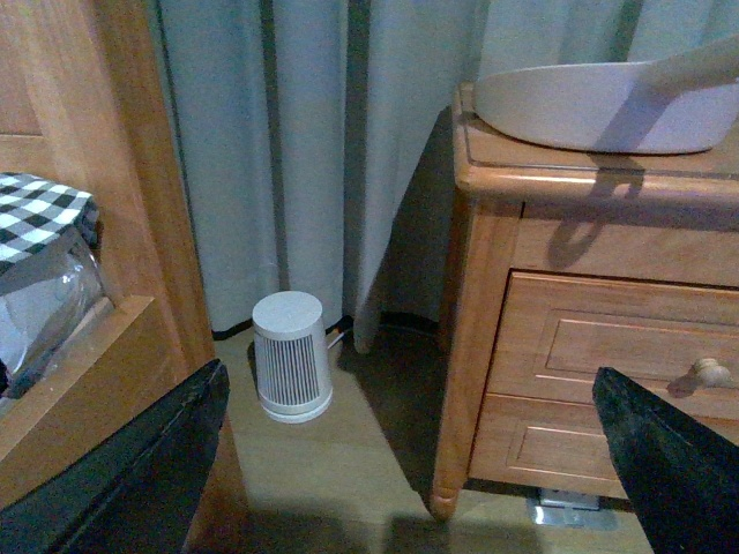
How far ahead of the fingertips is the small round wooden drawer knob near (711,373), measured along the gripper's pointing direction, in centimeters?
23.0 centimeters

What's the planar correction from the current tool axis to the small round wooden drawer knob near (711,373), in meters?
right by 0.294 meters, down by 0.204 meters

